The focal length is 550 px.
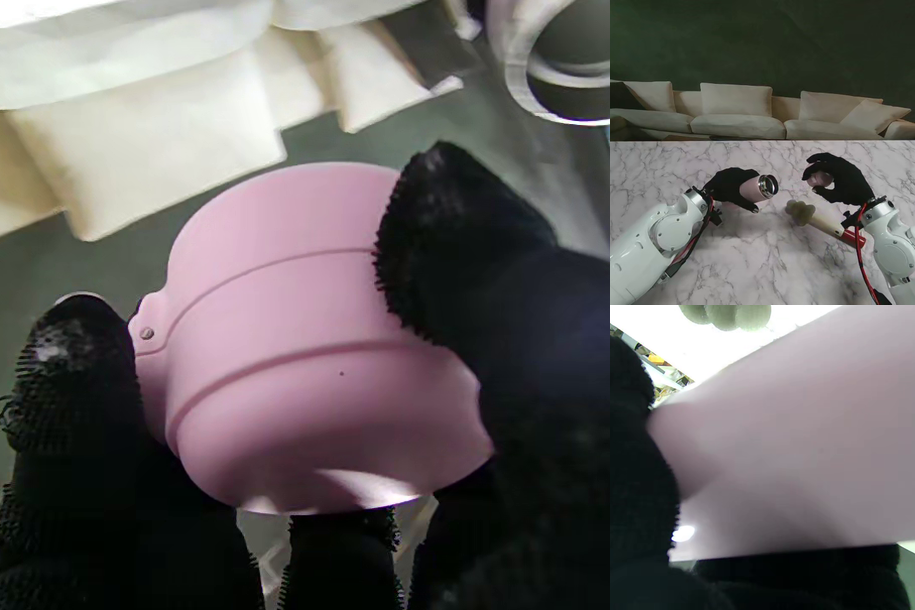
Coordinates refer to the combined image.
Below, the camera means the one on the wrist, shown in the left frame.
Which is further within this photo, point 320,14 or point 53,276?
point 320,14

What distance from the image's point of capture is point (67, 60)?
1.927 ft

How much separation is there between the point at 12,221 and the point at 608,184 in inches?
50.23

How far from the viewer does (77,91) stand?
60.1cm

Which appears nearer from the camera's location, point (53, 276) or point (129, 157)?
point (53, 276)

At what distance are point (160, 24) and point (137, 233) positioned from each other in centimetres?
24.2

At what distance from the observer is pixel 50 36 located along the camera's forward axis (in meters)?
0.57

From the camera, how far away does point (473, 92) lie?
40.54 inches

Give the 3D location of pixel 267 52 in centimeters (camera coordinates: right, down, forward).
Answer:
(-5.0, -34.1, 74.8)

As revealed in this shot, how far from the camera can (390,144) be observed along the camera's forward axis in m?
0.89

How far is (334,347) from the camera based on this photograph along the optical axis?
0.256ft

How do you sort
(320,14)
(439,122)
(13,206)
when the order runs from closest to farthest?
(13,206) → (320,14) → (439,122)

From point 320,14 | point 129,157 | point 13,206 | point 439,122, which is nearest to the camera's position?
point 13,206

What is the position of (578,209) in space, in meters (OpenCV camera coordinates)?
(0.625, -0.218, 1.240)

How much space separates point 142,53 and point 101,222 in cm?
20.1

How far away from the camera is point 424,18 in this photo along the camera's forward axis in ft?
3.04

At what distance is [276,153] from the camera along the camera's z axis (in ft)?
2.48

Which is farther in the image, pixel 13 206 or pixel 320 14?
pixel 320 14

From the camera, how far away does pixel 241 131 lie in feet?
2.38

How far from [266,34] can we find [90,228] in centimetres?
36.5

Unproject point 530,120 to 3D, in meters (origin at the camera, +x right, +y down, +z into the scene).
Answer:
(0.467, -0.383, 1.133)

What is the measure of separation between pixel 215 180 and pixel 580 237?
918 millimetres

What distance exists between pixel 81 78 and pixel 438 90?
58.8cm
